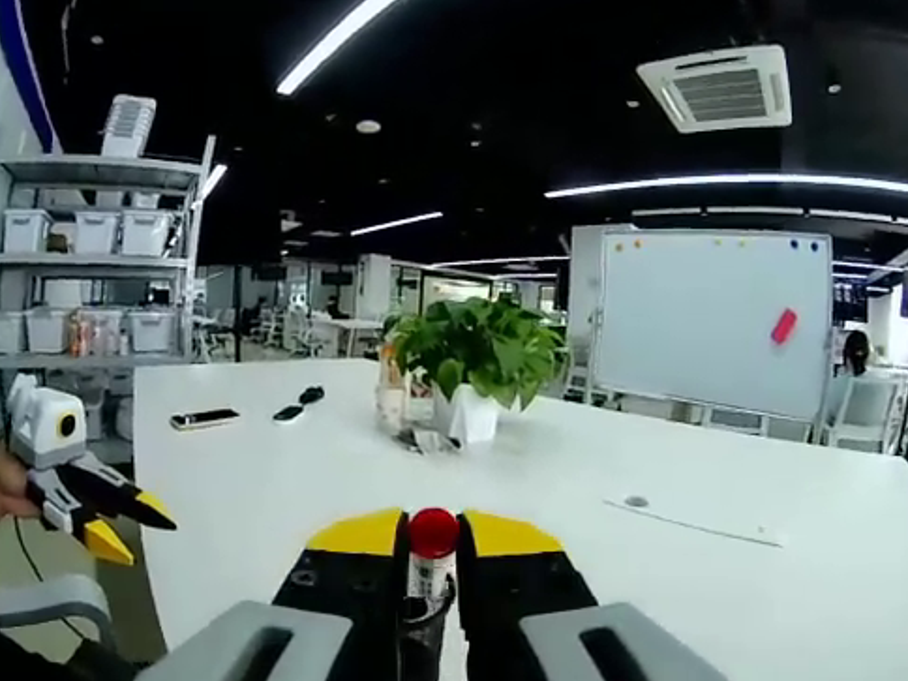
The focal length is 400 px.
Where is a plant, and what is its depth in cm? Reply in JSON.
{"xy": [494, 346], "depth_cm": 71.7}
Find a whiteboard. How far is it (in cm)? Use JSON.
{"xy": [695, 299], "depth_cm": 109.2}
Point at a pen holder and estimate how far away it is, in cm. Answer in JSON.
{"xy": [423, 616], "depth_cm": 18.2}
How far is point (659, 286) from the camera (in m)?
1.197
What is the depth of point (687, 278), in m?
1.112
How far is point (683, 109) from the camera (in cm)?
184.6
